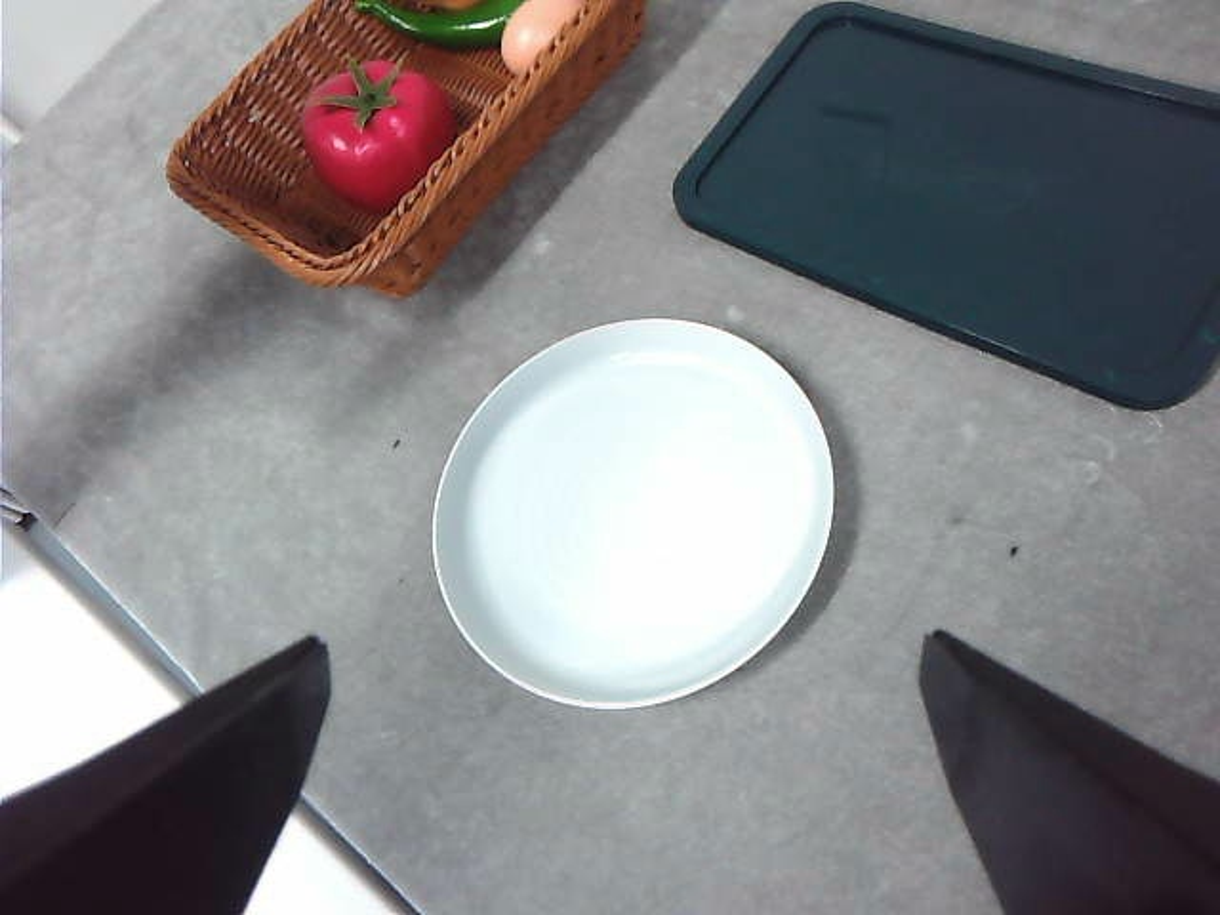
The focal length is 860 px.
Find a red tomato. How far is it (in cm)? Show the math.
Location: (376, 130)
Edges: (325, 182), (421, 72)
Apparent size = √((421 − 325)² + (182 − 72)²) = 146 px
Physical size ≈ 8.1 cm
Distance from the camera = focal length × physical size / apparent size = 860 × 8.1 / 146 = 47.7 cm
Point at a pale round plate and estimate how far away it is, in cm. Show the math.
Location: (633, 508)
Edges: (433, 514), (833, 514)
Apparent size = 833 − 433 = 400 px
Physical size ≈ 18.6 cm
Distance from the camera = focal length × physical size / apparent size = 860 × 18.6 / 400 = 40.0 cm
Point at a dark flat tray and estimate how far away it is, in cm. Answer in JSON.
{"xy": [973, 191], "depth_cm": 41.6}
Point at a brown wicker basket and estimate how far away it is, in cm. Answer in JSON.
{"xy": [410, 212], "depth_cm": 43.6}
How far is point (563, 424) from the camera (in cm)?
42.6
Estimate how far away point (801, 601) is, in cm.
34.4
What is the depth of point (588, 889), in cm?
33.8
